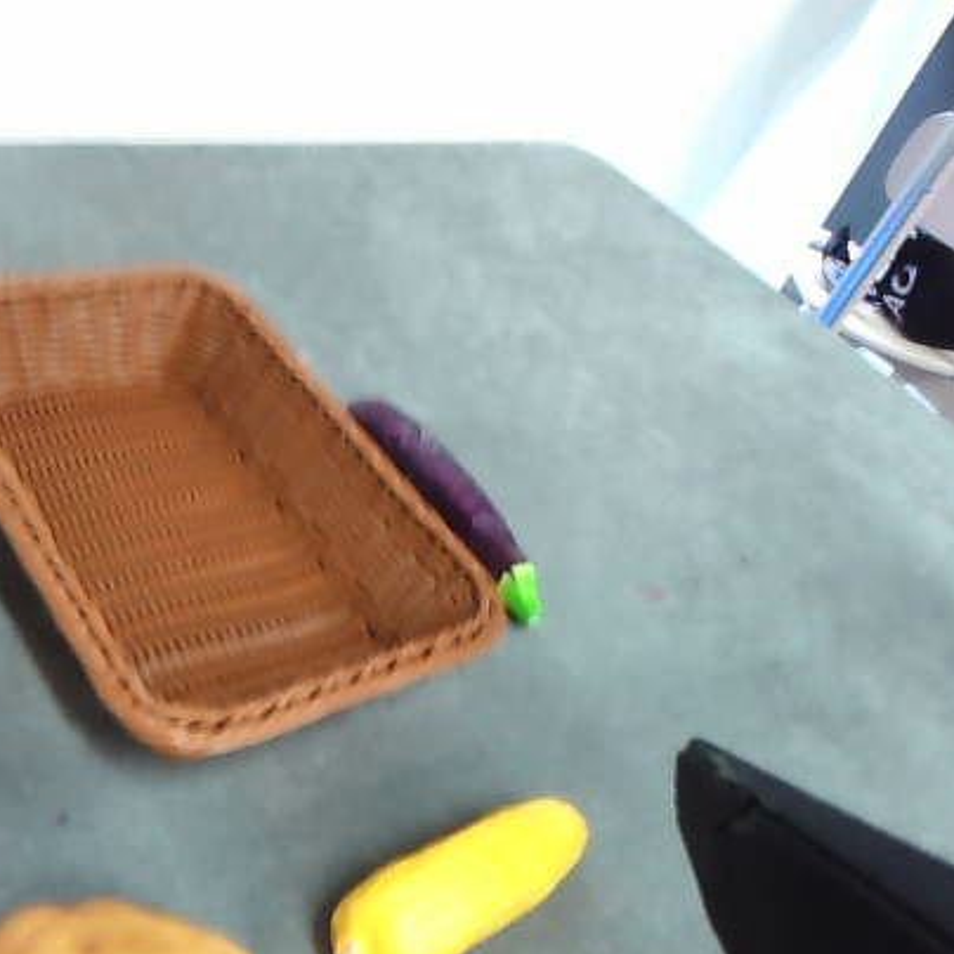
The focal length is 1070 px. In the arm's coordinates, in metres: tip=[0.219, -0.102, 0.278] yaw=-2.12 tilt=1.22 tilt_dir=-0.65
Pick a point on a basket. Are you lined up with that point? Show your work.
Basket: pixel (327, 681)
Going straight down, the gripper lands: below the image
Gap right in the image ≈ 0.060 m
Gap up in the image ≈ 0.211 m
Image right, in the arm's axes = (cos(yaw), sin(yaw)) = (cos(-2.12), sin(-2.12)) = (-0.522, -0.853)
Image up, in the arm's axes = (-sin(yaw), cos(yaw)) = (0.853, -0.522)
Move = gap right · image right + gap up · image up = 0.060 · (-0.522, -0.853) + 0.211 · (0.853, -0.522) = (0.149, -0.161) m
Target = tip + move = (0.219, -0.102) + (0.149, -0.161) = (0.368, -0.263) m
Length of the move = √(0.149² + (-0.161)²) = 0.219 m
Lined up (within 0.02 m)? 0.219 ≥ 0.02, so no
